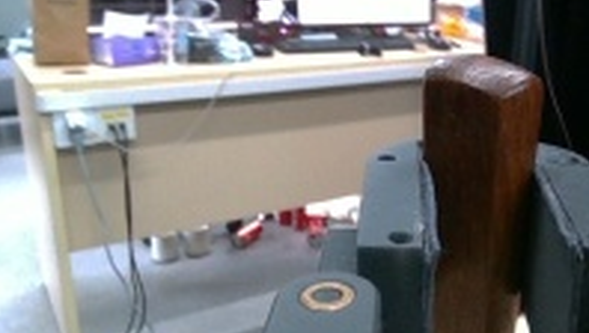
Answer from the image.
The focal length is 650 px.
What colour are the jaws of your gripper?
They are dark grey.
the depth at the spot near x=477, y=251? Reply in plain English.
I'd estimate 0.3 ft.
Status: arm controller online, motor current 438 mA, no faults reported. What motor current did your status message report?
438 mA
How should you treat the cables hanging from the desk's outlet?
Avoid snagging or pulling them.
What's the distance between the spot at x=251, y=40 and the spot near x=477, y=251? Reply in plain English.
Close to 6.7 ft.
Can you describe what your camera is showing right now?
A gripper is holding an upright piece of wood in front of a cluttered desk with cables hanging from an outlet on its side.
